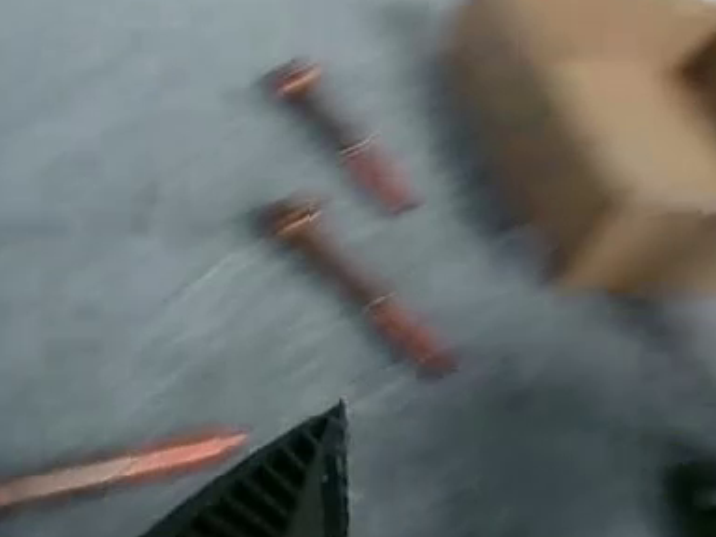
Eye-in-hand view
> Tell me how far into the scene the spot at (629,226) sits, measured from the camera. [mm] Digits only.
270
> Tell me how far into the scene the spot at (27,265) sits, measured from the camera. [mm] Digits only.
245
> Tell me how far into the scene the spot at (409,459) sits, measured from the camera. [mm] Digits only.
231
